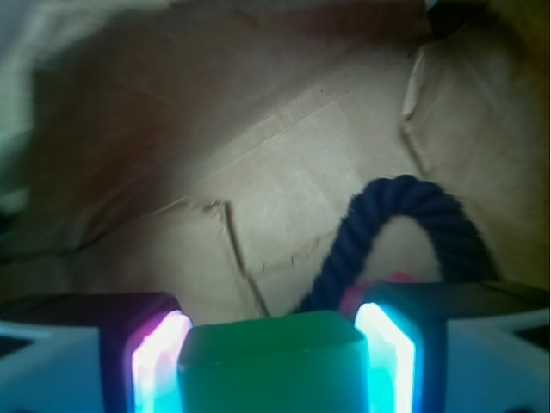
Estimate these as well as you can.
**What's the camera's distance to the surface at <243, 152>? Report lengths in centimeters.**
15.6 cm

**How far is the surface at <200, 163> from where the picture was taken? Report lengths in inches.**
6.3 in

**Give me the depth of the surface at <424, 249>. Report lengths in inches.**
5.4 in

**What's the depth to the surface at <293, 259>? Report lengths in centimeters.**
14.8 cm

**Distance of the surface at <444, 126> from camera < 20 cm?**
yep

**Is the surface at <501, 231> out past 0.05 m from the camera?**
yep

